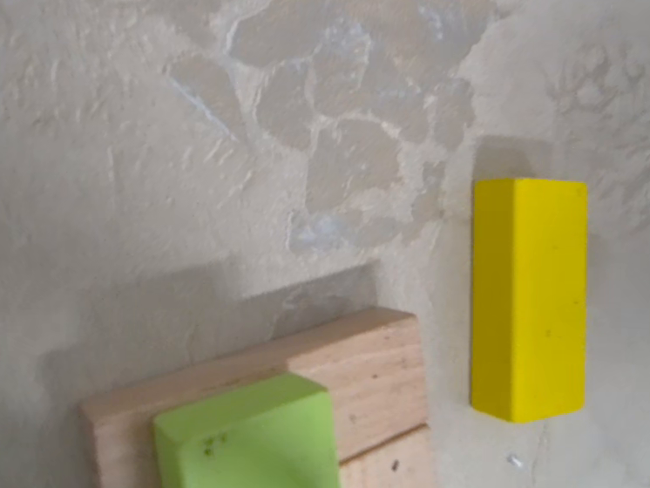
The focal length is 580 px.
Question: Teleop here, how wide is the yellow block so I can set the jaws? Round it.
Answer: 3 cm

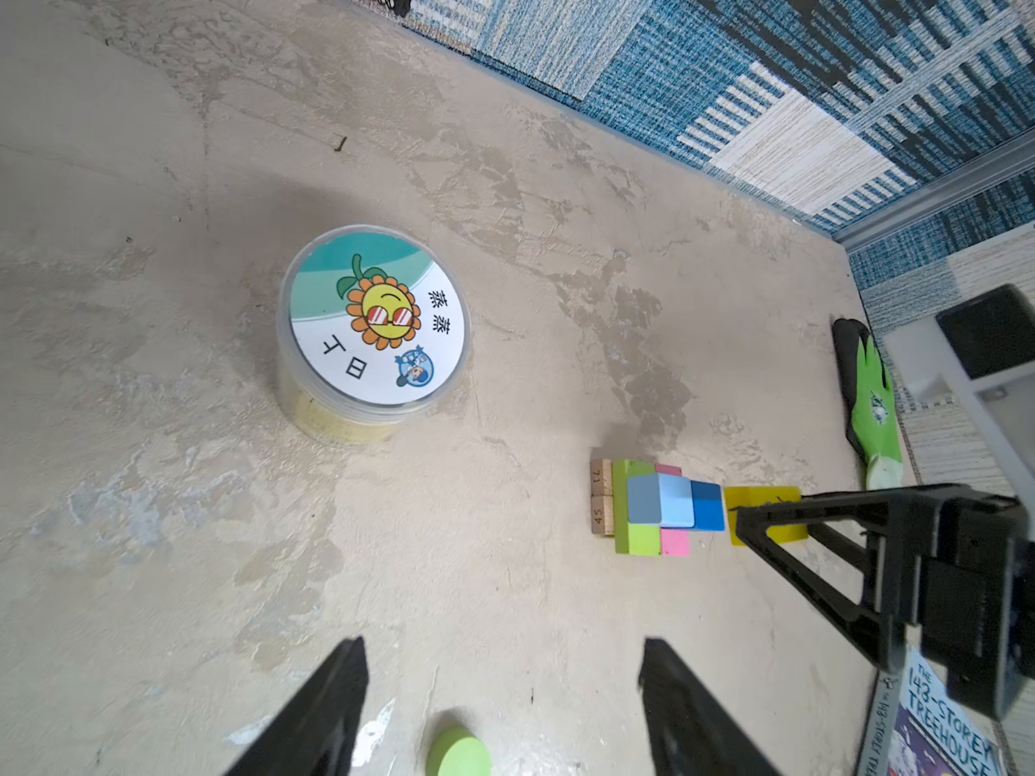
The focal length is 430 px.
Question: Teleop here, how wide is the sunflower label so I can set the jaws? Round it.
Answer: 7 cm

